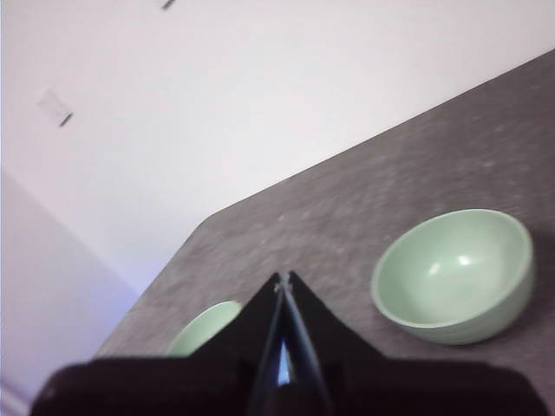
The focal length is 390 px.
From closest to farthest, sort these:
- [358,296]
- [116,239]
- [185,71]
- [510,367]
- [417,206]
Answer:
1. [510,367]
2. [358,296]
3. [417,206]
4. [185,71]
5. [116,239]

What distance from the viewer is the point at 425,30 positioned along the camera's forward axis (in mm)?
688

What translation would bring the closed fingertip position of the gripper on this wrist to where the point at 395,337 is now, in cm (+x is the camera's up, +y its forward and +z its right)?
(-10.4, 25.5, 11.0)

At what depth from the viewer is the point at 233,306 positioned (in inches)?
20.82

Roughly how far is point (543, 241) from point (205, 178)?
847mm

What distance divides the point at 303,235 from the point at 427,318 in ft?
1.101

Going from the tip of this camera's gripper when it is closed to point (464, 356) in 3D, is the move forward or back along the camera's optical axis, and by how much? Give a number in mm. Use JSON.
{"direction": "forward", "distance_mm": 192}

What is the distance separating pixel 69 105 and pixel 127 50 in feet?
0.875

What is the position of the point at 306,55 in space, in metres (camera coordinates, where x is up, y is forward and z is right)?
(0.303, 0.787, 0.044)

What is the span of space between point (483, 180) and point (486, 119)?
0.161 meters

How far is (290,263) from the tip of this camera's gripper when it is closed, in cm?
50.4

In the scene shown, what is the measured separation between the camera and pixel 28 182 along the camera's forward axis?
128.2 cm

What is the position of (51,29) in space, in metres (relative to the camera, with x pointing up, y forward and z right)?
(0.424, 0.937, -0.557)

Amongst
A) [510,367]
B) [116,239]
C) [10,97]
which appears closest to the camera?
[510,367]

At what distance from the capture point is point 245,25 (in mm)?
791

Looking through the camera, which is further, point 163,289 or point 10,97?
point 10,97

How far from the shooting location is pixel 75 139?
1112mm

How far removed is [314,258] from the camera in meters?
0.599

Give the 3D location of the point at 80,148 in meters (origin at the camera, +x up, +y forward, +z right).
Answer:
(0.167, 1.126, -0.585)

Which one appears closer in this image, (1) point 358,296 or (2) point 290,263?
(1) point 358,296

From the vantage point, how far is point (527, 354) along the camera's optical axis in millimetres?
293

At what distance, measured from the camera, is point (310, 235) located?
2.192ft

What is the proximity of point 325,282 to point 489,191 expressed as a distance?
0.233 meters

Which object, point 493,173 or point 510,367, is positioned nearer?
point 510,367

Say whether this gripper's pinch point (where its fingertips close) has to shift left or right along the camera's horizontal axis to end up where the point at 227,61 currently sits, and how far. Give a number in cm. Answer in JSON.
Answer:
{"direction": "left", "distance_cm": 12.3}

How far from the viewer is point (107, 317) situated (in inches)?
60.84

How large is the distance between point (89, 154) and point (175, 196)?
0.271 metres
